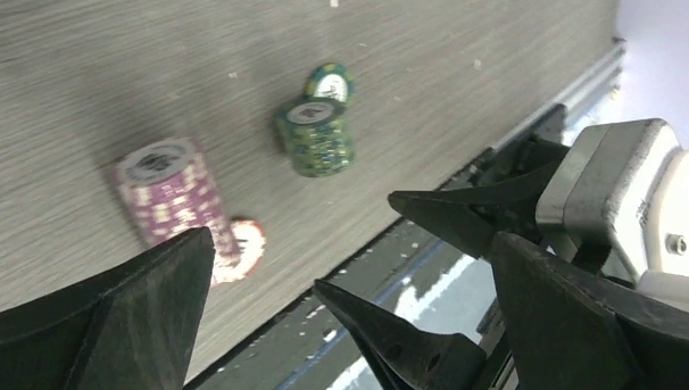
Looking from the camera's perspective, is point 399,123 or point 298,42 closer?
point 298,42

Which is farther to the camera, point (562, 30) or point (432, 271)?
point (562, 30)

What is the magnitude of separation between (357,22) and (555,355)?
25.8cm

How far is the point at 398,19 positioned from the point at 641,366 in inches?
12.07

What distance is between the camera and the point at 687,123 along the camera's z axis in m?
0.701

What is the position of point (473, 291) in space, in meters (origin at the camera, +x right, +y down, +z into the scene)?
(0.156, 0.116, 0.591)

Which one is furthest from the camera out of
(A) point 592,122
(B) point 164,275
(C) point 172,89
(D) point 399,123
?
(A) point 592,122

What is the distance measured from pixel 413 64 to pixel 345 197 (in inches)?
4.45

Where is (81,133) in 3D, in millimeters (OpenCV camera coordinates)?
(-116, -27, 218)

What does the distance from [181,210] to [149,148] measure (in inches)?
1.52

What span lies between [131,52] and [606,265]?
0.705 ft

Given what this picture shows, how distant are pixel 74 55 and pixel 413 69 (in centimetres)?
23.6

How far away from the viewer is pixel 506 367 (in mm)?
167

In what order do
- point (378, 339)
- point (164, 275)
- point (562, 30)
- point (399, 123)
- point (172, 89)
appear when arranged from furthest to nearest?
1. point (562, 30)
2. point (399, 123)
3. point (172, 89)
4. point (378, 339)
5. point (164, 275)

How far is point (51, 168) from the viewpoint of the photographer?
0.214 meters

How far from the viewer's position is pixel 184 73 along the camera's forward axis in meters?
0.242

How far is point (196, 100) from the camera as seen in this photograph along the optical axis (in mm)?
251

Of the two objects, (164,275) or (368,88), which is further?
(368,88)

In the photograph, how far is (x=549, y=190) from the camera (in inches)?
7.55

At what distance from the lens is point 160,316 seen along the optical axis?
0.366 ft

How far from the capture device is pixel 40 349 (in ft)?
0.230

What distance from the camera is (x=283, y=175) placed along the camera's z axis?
0.312m

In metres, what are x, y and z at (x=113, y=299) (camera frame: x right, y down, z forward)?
(-0.042, 0.019, 0.090)
